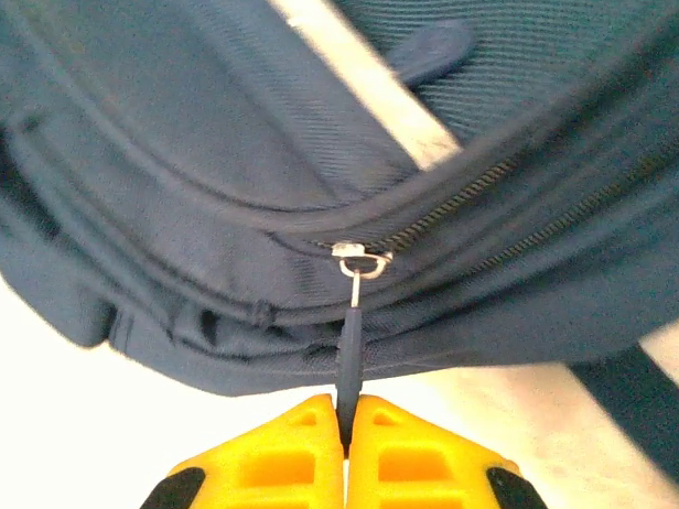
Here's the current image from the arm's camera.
how far away is the surface at (509, 301) from the camera in this shot
In centimetres, please.
Answer:
Roughly 12.3 cm from the viewpoint.
Depth of the surface at (189, 117) from the viewer? In centimetres, please.
Answer:
Estimated at 11.4 cm.
In terms of depth, which comes first from the camera: the surface at (159, 421) or the surface at (445, 290)?
Answer:
The surface at (445, 290) sits closer.
distance camera the surface at (298, 129)
In centimetres, please.
Answer:
10.5 cm, roughly.
Looking at this photo, what's the depth of the surface at (643, 419)? In centimetres, please.
Answer:
Roughly 13.6 cm from the viewpoint.
Now find how far the surface at (445, 290) is from the surface at (509, 301). In centimetres, please.
Answer:
Somewhere around 1.9 cm.
